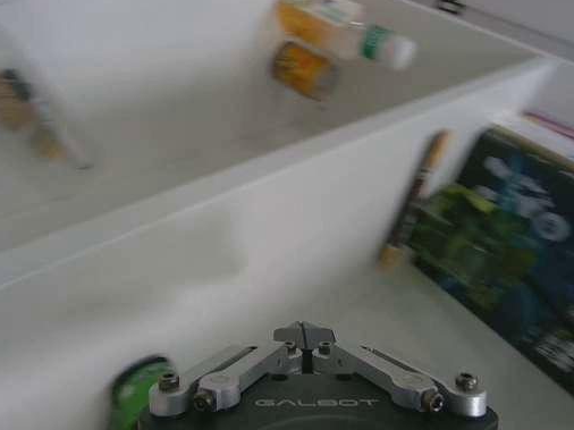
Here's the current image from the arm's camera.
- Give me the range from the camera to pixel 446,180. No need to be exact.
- About 48cm
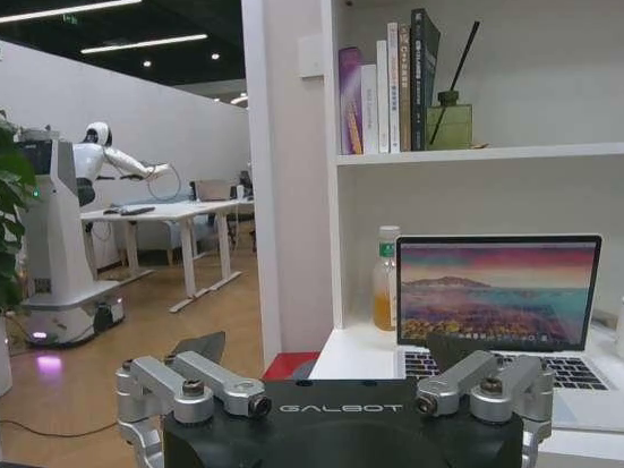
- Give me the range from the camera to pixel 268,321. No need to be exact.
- About 118cm
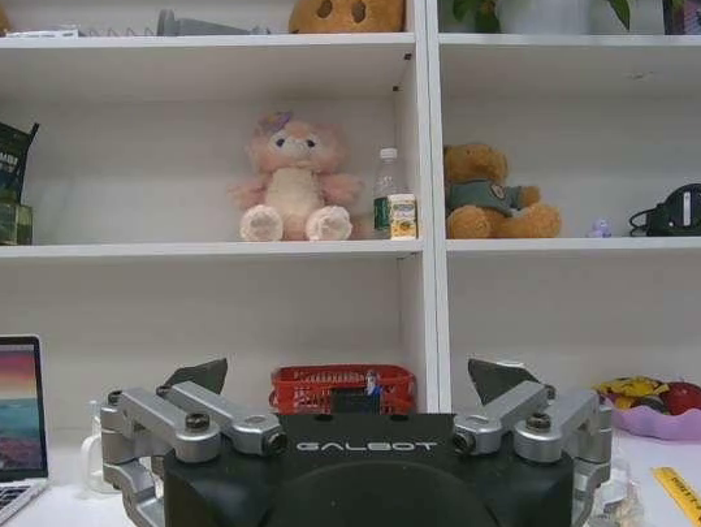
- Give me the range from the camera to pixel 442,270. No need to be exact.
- About 82cm
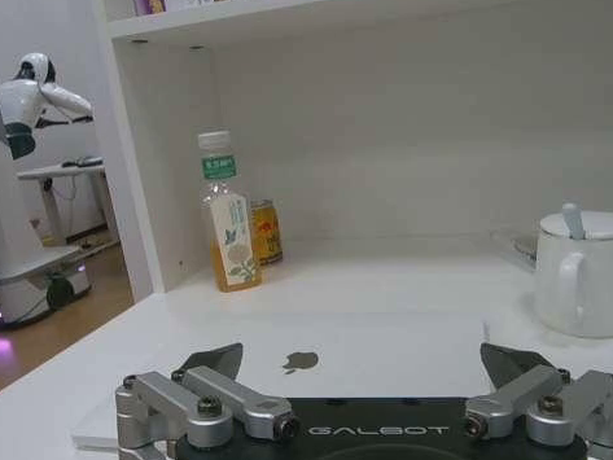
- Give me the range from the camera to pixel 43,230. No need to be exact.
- About 392cm
